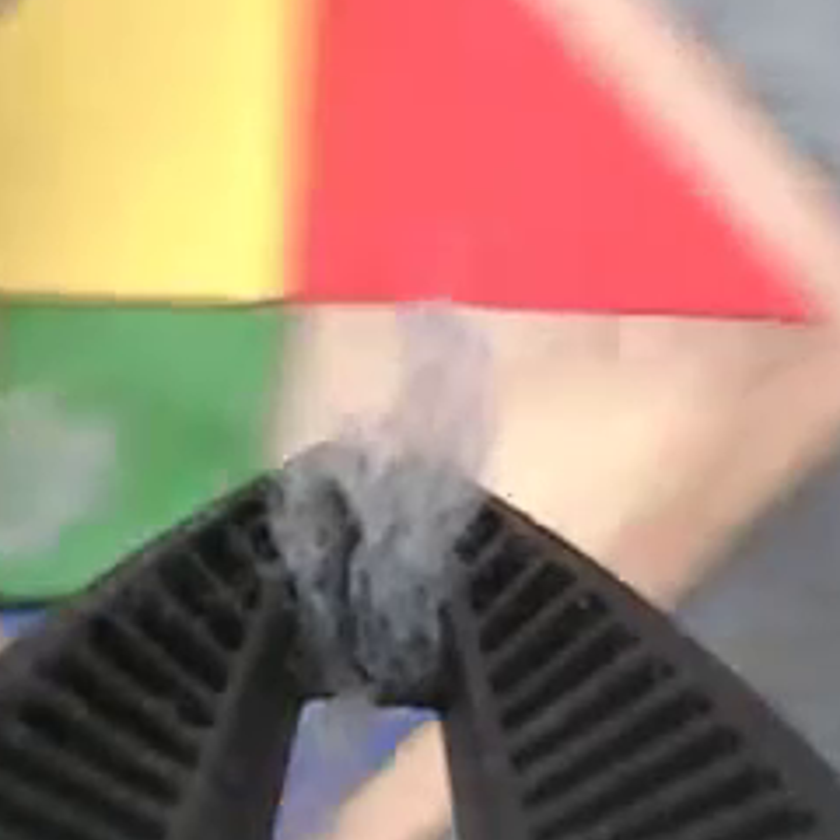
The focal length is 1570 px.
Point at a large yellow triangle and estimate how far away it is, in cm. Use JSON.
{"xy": [96, 148], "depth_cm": 19.6}
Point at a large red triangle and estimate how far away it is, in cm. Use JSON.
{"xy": [488, 173], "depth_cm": 20.3}
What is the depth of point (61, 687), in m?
0.101
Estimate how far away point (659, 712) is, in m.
0.101
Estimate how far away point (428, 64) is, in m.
0.202
